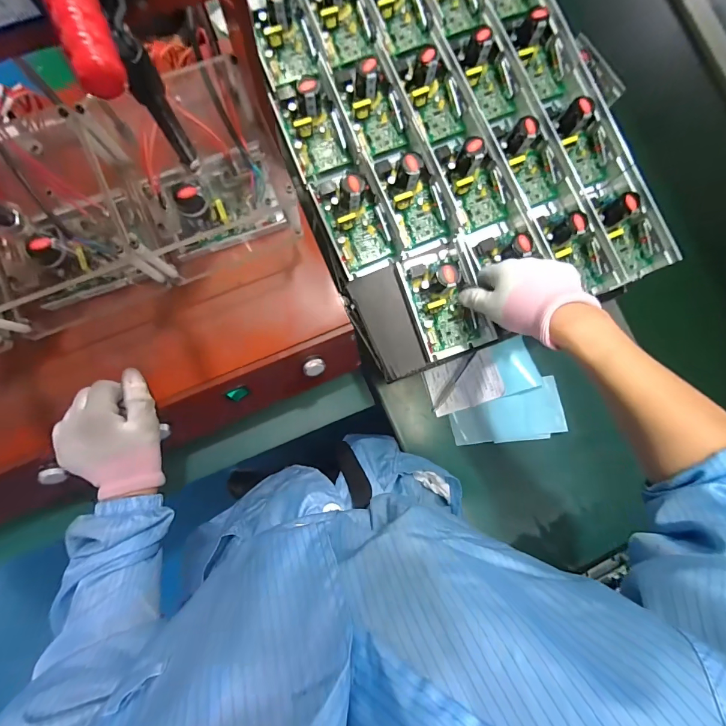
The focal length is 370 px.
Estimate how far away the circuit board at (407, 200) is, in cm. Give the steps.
Opposite edges: (396, 153), (430, 241)
Actual size ~ 11.5 cm
Size in the image = sqrt((430 - 396)**2 + (241 - 153)**2) = 94 px
Depth = focal length * actual size / size in the image = 370 * 11.5 / 94 = 45.3 cm
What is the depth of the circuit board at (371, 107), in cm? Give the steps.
Opposite edges: (354, 61), (391, 152)
Actual size ~ 12.1 cm
Size in the image = sqrt((391 - 354)**2 + (152 - 61)**2) = 98 px
Depth = focal length * actual size / size in the image = 370 * 12.1 / 98 = 45.7 cm
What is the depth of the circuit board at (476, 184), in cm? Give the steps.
Opposite edges: (457, 137), (489, 225)
Actual size ~ 11.7 cm
Size in the image = sqrt((489 - 457)**2 + (225 - 137)**2) = 94 px
Depth = focal length * actual size / size in the image = 370 * 11.7 / 94 = 46.1 cm
